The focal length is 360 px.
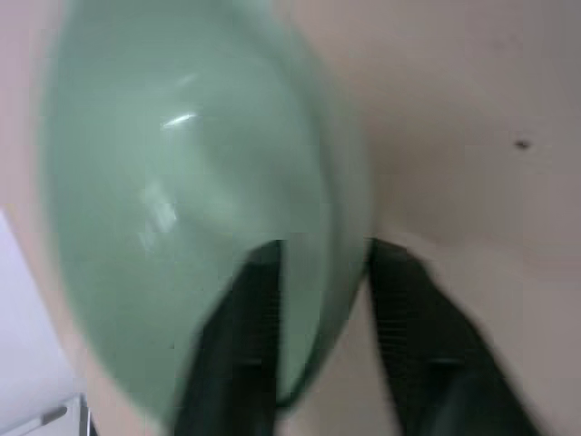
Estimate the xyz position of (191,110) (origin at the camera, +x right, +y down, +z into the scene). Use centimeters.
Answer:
(-4.1, -4.5, 14.6)

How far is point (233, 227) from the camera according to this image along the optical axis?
152 mm

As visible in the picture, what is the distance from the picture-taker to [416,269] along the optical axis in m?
0.08

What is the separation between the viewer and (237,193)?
148mm

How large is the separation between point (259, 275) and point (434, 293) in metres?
0.04

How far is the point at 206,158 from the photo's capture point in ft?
0.50

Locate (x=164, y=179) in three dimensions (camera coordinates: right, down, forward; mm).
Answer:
(-56, -18, 158)

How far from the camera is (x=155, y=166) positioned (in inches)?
6.16

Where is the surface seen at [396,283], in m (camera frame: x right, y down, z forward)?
(0.023, 0.014, 0.076)

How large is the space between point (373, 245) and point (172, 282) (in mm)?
98

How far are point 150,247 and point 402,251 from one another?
114 mm

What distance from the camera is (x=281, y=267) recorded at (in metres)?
0.08

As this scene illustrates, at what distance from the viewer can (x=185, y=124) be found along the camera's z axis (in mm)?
150

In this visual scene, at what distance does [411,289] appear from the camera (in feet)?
0.24

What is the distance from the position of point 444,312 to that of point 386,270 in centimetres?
1.6

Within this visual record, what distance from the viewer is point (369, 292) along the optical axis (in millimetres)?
88

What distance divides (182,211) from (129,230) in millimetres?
24
